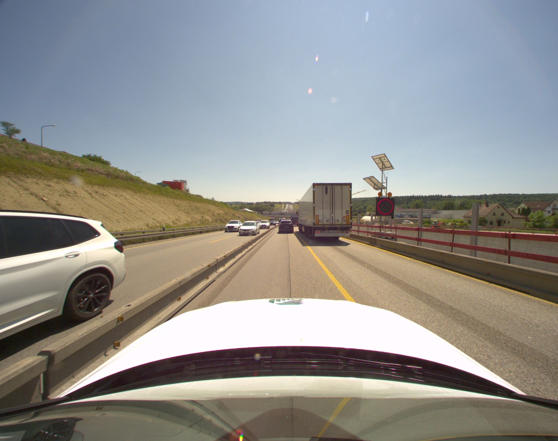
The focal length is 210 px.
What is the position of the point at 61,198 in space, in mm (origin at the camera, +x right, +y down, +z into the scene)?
(-17796, -1632, 16806)

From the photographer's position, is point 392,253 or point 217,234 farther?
point 217,234

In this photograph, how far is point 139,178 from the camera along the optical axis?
51.6 metres

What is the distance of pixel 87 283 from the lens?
324 cm

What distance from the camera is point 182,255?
9432mm

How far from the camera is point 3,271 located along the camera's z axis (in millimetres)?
2285

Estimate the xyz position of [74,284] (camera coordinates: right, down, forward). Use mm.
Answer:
(-3031, 935, 3032)

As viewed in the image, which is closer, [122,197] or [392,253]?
[392,253]

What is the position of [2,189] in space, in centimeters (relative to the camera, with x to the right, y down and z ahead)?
(-1829, -191, 1363)

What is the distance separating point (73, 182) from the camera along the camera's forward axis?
20537 millimetres

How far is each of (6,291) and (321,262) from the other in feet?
22.4

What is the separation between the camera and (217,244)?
13810 millimetres

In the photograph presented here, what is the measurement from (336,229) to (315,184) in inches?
154

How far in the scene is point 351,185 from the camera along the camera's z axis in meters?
13.6

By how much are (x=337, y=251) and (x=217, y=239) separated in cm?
1026

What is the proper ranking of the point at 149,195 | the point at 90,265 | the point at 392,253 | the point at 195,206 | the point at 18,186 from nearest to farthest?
the point at 90,265, the point at 392,253, the point at 18,186, the point at 149,195, the point at 195,206

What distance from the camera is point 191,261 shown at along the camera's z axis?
26.2 ft

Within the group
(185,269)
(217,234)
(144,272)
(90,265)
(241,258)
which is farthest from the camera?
(217,234)

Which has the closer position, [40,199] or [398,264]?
[398,264]

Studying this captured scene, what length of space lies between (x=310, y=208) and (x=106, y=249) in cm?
1304

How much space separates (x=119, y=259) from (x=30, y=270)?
1315 mm

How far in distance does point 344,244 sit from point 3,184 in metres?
23.0

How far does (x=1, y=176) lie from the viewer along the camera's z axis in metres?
14.7
